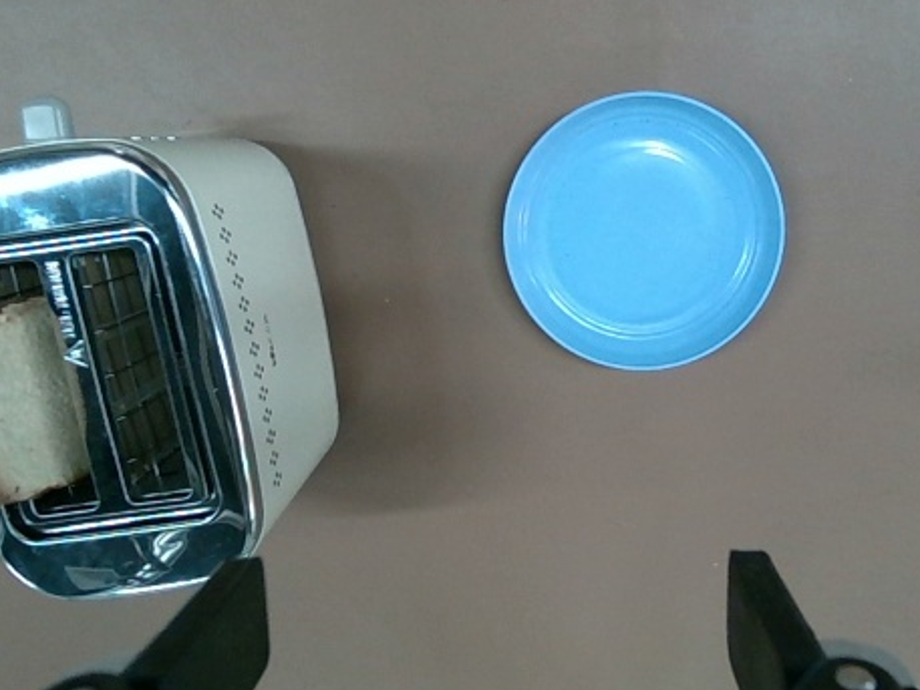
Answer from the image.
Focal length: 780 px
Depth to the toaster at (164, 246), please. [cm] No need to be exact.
39 cm

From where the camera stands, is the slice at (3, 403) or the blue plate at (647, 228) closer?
The slice

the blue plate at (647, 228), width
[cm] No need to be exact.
20 cm

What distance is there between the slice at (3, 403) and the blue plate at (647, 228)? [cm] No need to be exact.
40 cm

